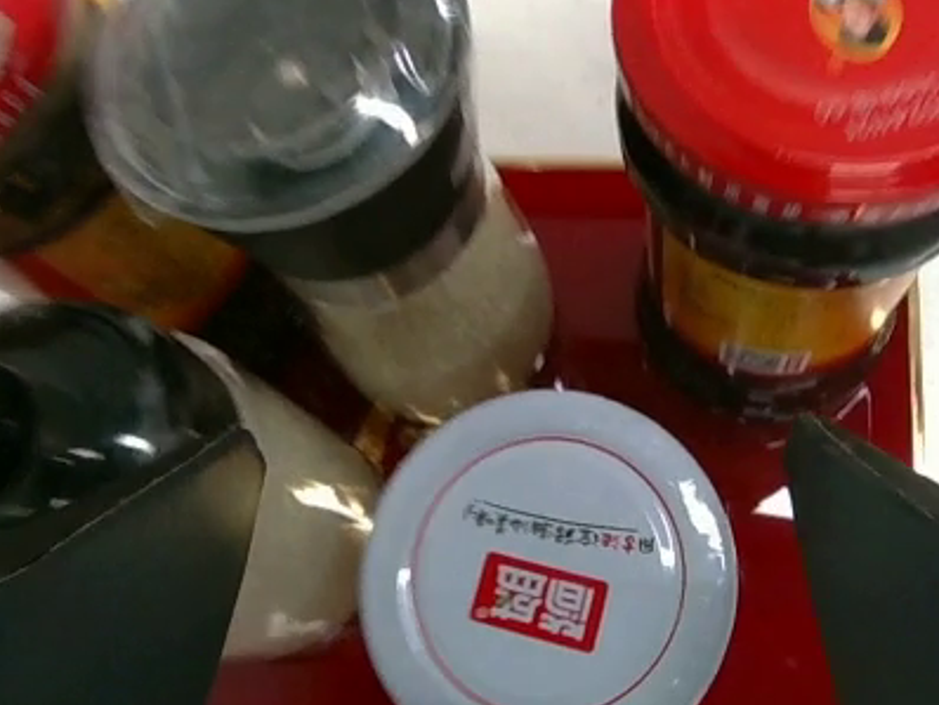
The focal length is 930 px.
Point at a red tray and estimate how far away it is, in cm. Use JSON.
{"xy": [586, 258], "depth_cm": 27.0}
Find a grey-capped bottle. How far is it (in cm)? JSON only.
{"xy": [289, 57], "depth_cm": 14.2}
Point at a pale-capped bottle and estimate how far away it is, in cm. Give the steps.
Position in the image: (550, 581)
Opposite edges: (362, 585), (739, 585)
Size in the image = 739 − 362 = 377 px
Real size ≈ 6.1 cm
Depth = focal length × real size / size in the image = 930 × 6.1 / 377 = 15.0 cm
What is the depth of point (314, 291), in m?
0.177
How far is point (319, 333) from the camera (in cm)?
21.7
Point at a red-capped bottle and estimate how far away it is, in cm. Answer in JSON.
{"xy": [843, 8], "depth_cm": 13.1}
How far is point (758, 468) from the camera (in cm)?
24.4
